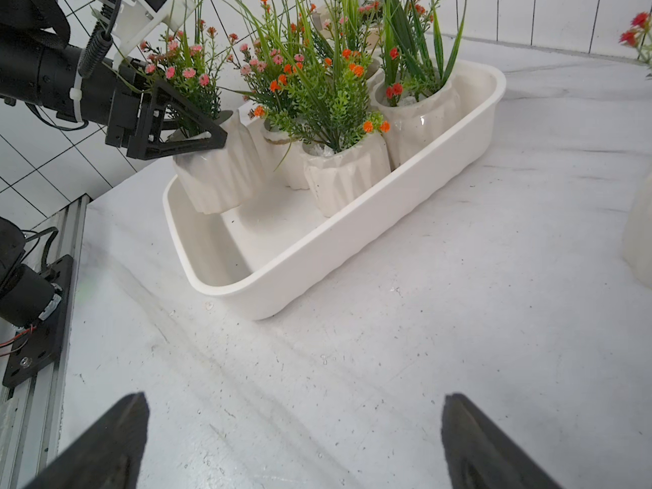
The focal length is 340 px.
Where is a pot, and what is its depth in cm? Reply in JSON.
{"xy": [221, 174], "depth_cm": 34.7}
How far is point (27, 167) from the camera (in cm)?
65.2
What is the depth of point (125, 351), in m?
0.37
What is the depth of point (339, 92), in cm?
27.8
